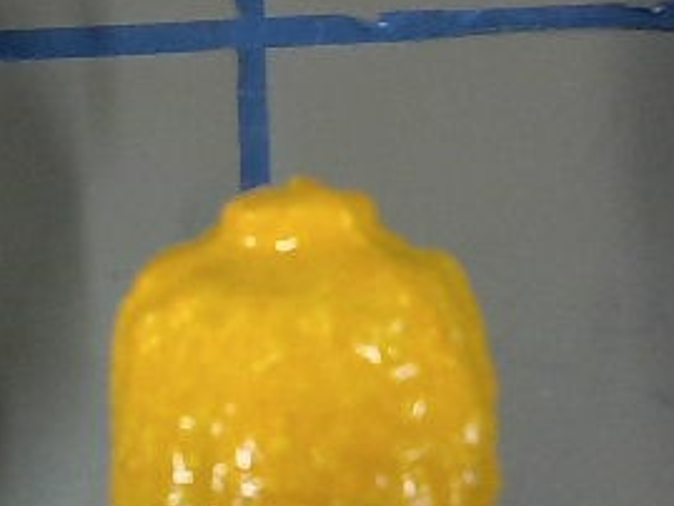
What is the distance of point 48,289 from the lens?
1.210 feet

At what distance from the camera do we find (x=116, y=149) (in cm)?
36.8

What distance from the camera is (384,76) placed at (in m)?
0.373

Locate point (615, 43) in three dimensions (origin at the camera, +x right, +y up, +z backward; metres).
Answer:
(0.087, 0.066, -0.377)

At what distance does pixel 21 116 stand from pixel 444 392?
0.264 meters

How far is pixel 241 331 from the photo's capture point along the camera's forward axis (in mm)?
135

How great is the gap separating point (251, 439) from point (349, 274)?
24 millimetres

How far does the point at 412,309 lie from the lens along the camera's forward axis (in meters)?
0.137

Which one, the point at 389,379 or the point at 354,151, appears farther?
the point at 354,151

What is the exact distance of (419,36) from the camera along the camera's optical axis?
373mm

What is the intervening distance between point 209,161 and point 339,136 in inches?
1.68

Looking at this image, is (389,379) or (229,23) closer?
(389,379)

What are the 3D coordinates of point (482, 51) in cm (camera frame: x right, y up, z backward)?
(4.6, 6.4, -37.4)

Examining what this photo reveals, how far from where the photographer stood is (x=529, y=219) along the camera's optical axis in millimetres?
377

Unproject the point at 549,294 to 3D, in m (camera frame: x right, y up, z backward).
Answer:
(0.067, -0.013, -0.379)

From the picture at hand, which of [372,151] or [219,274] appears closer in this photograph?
[219,274]

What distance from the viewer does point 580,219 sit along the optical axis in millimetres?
378

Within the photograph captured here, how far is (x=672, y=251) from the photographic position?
381 mm

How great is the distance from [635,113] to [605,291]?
0.057m

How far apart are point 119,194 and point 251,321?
24.2 centimetres

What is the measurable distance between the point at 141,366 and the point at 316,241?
2.7 centimetres
